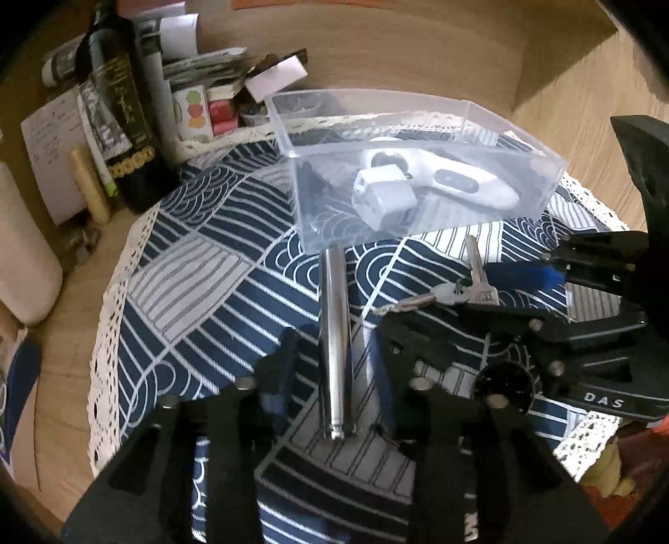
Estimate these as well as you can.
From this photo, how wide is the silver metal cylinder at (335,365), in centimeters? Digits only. 1.5
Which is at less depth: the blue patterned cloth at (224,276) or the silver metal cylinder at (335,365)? silver metal cylinder
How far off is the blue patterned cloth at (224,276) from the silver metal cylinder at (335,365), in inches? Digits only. 3.5
